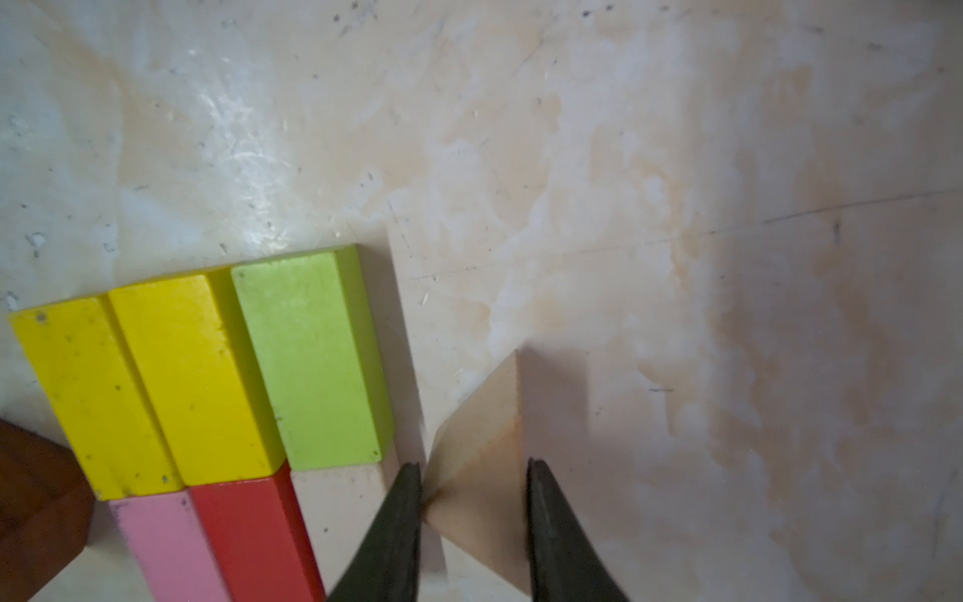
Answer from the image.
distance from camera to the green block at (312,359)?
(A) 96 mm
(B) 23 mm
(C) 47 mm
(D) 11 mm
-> A
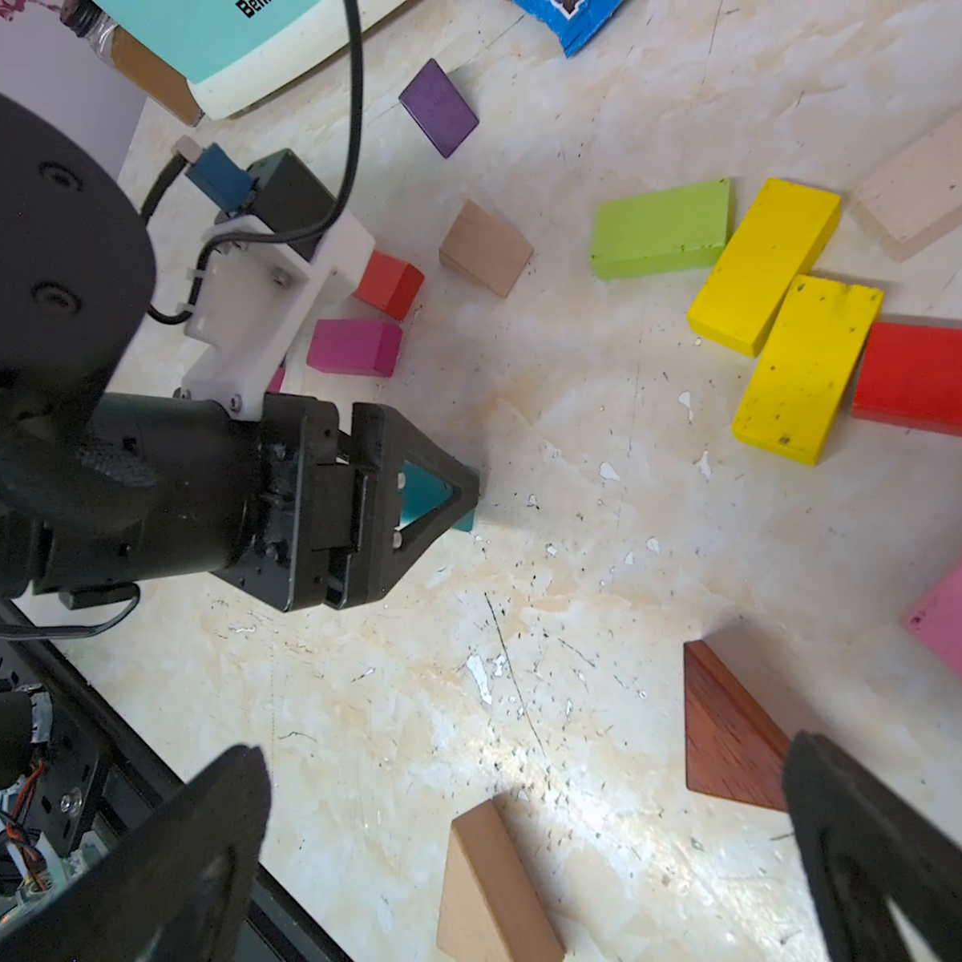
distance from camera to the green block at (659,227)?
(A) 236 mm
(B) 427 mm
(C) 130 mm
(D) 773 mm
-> A
